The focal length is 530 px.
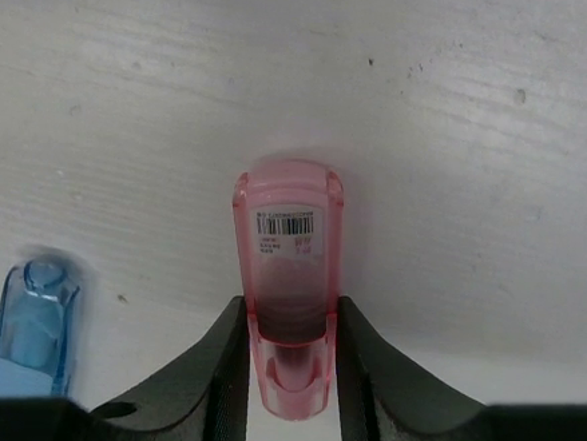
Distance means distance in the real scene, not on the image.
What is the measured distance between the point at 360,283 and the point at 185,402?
0.08 meters

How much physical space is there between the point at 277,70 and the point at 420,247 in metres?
0.06

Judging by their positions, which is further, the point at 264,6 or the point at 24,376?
the point at 24,376

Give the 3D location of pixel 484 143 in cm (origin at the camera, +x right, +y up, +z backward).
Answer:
(4.5, 1.8, -12.4)

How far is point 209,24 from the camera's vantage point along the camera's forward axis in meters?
0.12

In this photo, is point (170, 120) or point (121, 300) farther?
point (121, 300)

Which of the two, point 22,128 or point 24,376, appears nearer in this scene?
point 22,128

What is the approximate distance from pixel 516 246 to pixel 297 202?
0.06 metres

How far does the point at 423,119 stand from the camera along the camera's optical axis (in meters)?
0.12

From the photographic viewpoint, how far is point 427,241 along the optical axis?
0.14 m

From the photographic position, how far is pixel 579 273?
13.9 centimetres

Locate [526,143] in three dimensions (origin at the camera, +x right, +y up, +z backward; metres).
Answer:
(0.055, 0.018, -0.123)

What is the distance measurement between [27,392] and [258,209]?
0.355ft

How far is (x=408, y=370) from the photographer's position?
0.09 m

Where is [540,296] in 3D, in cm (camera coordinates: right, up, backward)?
(6.9, -2.1, -14.4)

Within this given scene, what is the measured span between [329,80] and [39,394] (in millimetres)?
136

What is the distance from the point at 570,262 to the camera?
13.8cm

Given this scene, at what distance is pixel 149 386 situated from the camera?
8.5cm

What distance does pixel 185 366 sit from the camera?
0.09m

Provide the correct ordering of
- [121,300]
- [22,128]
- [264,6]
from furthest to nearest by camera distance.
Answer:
[121,300]
[22,128]
[264,6]

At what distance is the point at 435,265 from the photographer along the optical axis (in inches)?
5.61

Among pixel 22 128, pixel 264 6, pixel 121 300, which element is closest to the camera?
pixel 264 6

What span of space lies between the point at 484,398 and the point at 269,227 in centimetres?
9.7
